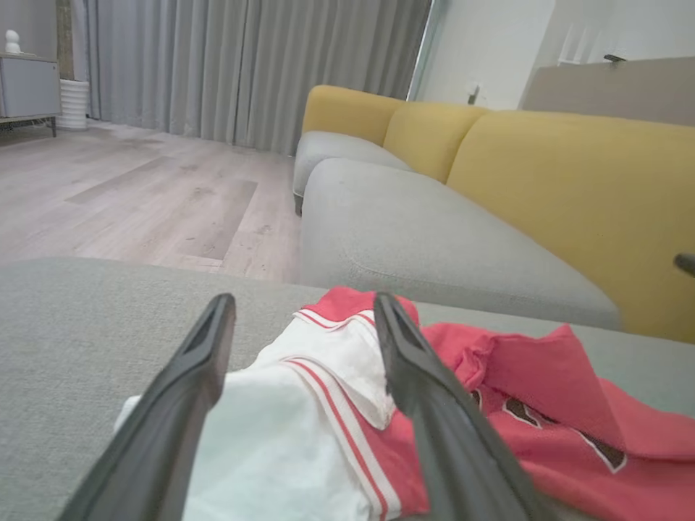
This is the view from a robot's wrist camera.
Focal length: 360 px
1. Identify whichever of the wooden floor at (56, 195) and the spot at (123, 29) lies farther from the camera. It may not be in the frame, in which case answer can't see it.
The spot at (123, 29) is deeper.
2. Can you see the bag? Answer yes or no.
No
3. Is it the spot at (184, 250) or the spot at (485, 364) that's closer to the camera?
The spot at (485, 364) is closer.
